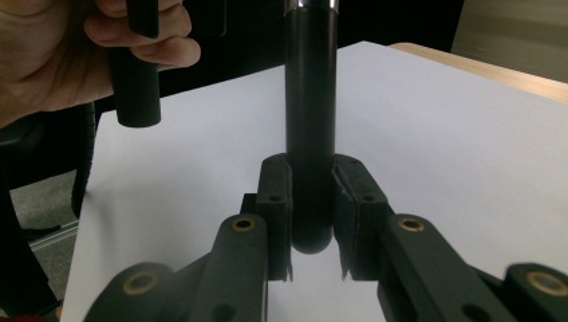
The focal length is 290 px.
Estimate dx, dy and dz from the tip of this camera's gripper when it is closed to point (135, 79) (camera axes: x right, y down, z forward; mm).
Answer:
(-93, -53, 53)

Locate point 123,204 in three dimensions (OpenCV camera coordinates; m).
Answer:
(-0.151, 0.042, 0.275)

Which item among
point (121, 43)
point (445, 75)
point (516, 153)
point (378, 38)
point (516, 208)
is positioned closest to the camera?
point (121, 43)

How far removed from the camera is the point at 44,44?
0.149m

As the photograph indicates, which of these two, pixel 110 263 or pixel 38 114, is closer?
pixel 110 263

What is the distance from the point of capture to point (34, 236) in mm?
1220

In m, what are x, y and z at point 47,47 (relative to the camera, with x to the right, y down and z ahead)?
(-0.123, -0.059, 0.150)

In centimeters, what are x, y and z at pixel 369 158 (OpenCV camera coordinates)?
(8.3, -0.1, 28.2)

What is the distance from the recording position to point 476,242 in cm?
19.6

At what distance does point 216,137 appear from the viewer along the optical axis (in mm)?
353

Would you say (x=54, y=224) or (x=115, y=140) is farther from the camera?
(x=54, y=224)

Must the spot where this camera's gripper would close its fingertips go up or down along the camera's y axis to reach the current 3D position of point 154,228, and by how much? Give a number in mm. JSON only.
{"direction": "down", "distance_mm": 51}

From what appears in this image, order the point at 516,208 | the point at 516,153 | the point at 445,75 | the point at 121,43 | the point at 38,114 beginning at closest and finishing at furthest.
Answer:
the point at 121,43 < the point at 516,208 < the point at 516,153 < the point at 38,114 < the point at 445,75

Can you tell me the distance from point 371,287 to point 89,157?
275 millimetres

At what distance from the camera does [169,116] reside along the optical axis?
1.376 feet

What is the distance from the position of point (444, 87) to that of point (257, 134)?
0.822 ft

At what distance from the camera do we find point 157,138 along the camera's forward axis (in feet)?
1.213

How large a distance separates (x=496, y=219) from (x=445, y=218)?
1.33 inches

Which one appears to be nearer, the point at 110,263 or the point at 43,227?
the point at 110,263

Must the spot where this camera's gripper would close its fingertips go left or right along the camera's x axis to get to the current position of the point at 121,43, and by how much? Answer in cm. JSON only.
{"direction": "left", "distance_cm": 9.2}

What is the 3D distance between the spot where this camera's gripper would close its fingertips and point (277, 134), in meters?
0.229

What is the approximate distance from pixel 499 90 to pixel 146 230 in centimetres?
42.0

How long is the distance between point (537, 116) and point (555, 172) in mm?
96

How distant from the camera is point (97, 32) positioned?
14.1 cm

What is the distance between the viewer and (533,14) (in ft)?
3.903

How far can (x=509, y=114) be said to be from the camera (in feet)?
1.020

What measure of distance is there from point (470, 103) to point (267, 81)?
289mm
